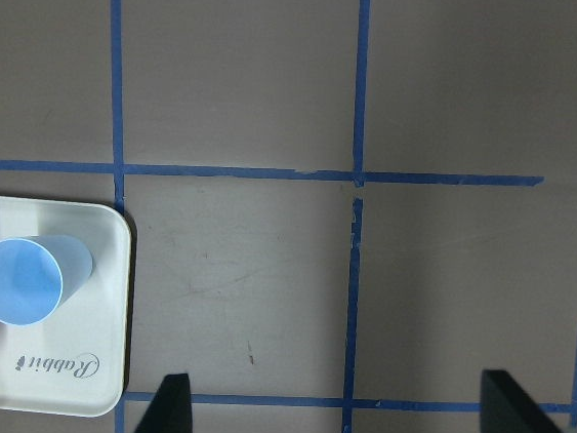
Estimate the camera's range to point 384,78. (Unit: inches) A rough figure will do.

18

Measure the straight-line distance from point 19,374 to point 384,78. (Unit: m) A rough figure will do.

0.48

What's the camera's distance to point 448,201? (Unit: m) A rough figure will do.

0.48

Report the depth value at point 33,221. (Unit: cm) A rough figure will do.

48

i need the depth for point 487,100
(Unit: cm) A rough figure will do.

46

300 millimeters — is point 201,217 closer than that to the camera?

no

